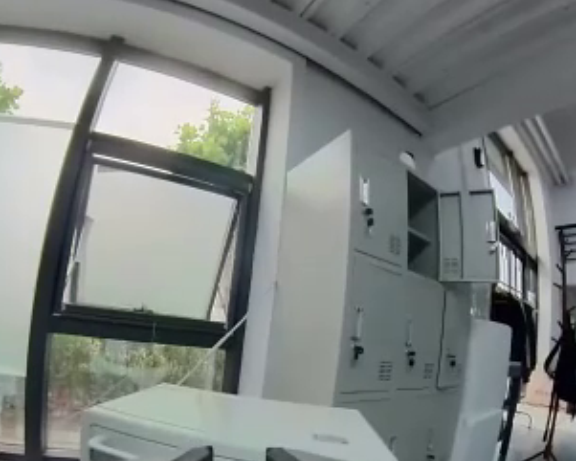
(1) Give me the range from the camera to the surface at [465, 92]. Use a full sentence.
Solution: In this image, the depth of the surface at [465, 92] is roughly 1.97m.
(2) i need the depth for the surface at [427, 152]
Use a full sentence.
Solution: The distance from the camera to the surface at [427, 152] comes out to 2.22m.
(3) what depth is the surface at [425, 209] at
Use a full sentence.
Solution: Along the camera's viewing axis, the surface at [425, 209] is 1.34m out.
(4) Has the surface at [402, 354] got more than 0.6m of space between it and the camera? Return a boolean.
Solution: True
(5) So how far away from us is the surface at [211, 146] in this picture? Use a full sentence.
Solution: The camera sees the surface at [211, 146] at a depth of 1.59m.
